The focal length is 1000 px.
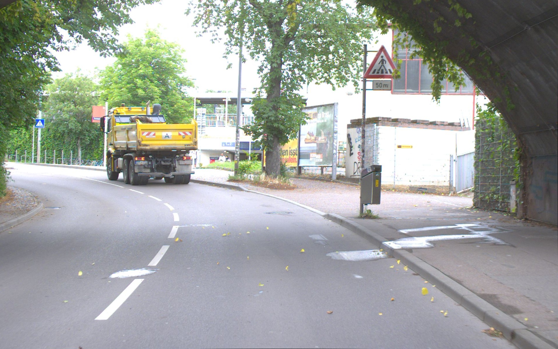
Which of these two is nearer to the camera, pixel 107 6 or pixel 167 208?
pixel 167 208

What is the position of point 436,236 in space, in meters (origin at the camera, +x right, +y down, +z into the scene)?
(2.78, 1.13, 17.34)

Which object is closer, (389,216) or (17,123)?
(389,216)

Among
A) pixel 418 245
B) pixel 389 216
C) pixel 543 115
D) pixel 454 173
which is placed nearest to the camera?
pixel 418 245

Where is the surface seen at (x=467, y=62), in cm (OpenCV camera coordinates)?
(386, -217, 2014)

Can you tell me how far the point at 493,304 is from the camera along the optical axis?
9677 mm

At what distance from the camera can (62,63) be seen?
119 ft

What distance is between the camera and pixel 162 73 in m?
74.5

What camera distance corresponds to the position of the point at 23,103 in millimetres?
31586

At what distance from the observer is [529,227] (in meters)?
19.3

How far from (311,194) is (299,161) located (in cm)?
1221

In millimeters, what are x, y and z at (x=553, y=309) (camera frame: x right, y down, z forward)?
(2584, 1289, 9305)

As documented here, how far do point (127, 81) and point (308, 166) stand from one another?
31194 millimetres

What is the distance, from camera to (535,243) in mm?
15750

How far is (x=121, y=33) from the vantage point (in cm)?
3149

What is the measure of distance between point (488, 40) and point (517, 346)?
1074cm

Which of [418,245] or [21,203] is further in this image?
[21,203]

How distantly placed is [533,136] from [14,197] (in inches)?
679

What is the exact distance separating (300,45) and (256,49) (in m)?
2.72

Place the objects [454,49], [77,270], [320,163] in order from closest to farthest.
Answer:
[77,270] → [454,49] → [320,163]

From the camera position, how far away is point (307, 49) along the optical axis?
37437 millimetres

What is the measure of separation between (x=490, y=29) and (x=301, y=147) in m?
28.5

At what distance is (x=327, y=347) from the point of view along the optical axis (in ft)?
26.5
